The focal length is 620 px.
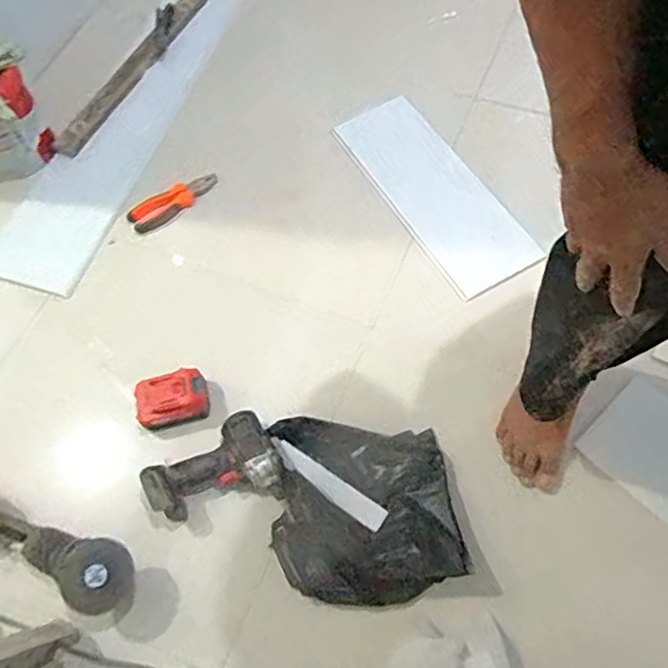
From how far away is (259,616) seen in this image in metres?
0.908

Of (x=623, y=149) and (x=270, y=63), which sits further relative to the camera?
(x=270, y=63)

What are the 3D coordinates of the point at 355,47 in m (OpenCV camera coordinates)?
(0.052, -0.702, 1.516)

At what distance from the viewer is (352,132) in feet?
4.346

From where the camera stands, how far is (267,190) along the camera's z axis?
1.276 m

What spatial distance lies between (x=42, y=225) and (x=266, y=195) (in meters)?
0.460

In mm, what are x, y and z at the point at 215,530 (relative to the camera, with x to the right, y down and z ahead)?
(-187, 309, 972)

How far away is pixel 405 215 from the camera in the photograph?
124.1 centimetres

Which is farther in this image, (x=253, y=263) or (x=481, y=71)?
(x=481, y=71)

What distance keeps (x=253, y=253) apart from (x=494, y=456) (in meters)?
0.590

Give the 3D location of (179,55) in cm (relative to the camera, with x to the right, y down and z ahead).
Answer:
(-36.3, -65.4, 145.4)

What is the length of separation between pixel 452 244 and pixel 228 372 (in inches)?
19.27

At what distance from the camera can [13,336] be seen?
1.172 meters

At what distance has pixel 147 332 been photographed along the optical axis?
115.7cm

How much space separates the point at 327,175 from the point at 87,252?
0.510 meters

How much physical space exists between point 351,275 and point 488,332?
277 millimetres

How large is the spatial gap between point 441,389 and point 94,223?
0.769 m

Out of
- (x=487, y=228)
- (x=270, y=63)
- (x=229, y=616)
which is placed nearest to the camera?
(x=229, y=616)

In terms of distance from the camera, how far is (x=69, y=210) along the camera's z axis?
1.279m

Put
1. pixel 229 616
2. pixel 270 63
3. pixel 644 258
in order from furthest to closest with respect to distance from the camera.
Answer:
1. pixel 270 63
2. pixel 229 616
3. pixel 644 258

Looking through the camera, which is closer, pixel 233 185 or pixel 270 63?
pixel 233 185

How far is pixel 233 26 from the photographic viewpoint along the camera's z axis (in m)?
1.508

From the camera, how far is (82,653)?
0.876 meters
